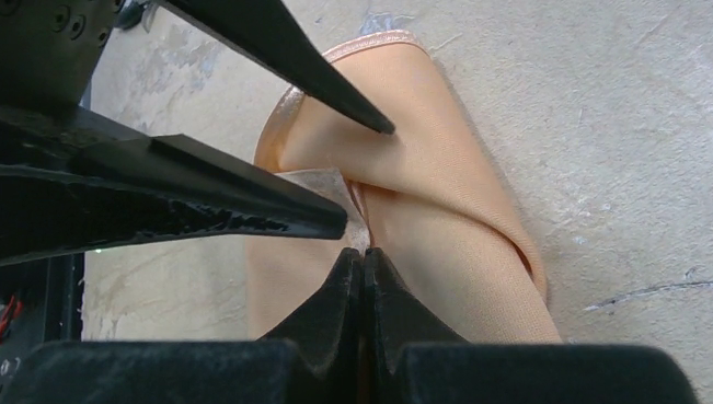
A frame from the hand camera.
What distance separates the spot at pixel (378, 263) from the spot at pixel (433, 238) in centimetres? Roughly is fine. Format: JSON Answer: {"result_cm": 2}
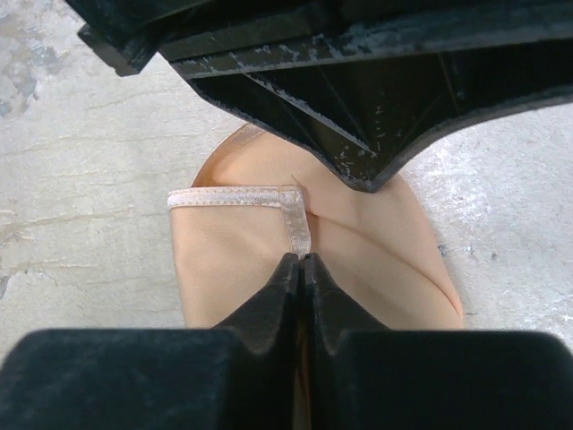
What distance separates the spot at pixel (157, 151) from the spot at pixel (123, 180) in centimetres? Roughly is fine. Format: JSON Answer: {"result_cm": 2}
